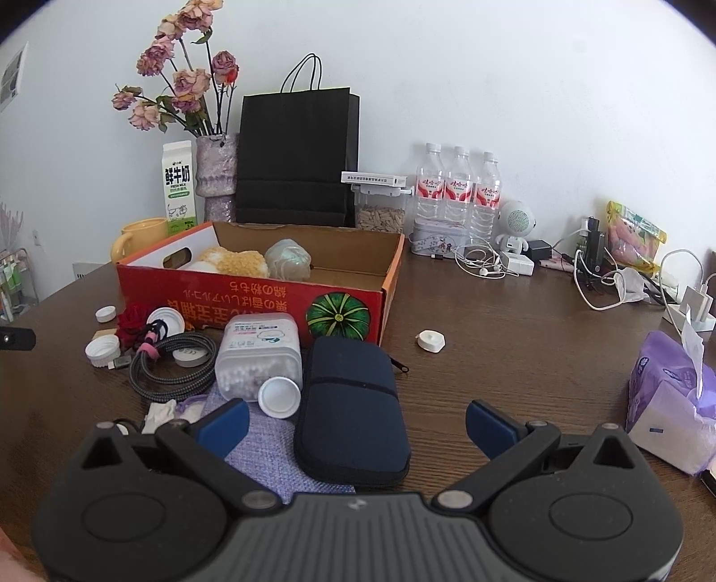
how far away is point (432, 65) from the camera in this shot -> 0.552 metres
What's the depth to point (573, 283)? -> 0.571 metres
I'm wondering how far point (528, 87) is from point (596, 228). -> 0.359 metres
Point (528, 87) is how far from the camera? -> 0.527 metres
How far away from the viewer does point (508, 102) sit? -> 0.557 metres
Camera distance of point (206, 470)? -> 0.063 metres
How far away does point (261, 100) sit from the point where this was shot? -> 0.568 metres
